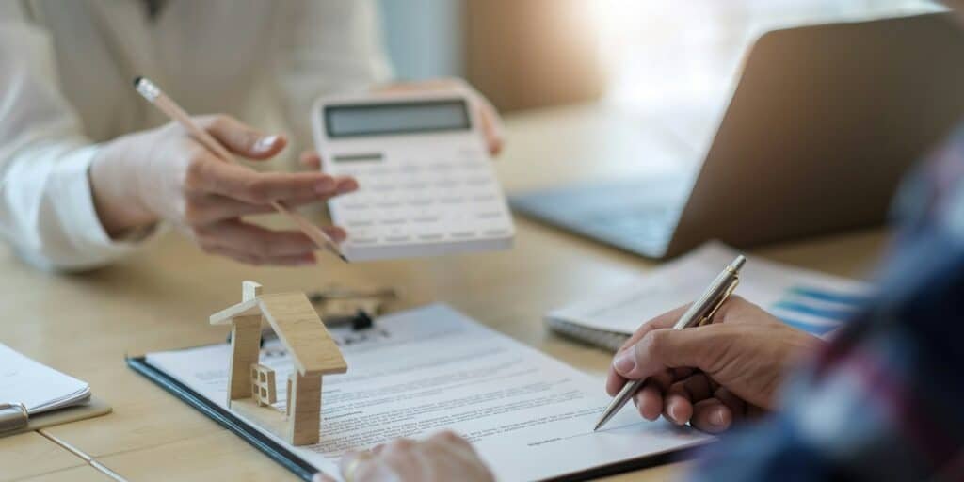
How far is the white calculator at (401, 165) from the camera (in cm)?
160.5
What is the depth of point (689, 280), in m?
1.583
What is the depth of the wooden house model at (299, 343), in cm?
128.5
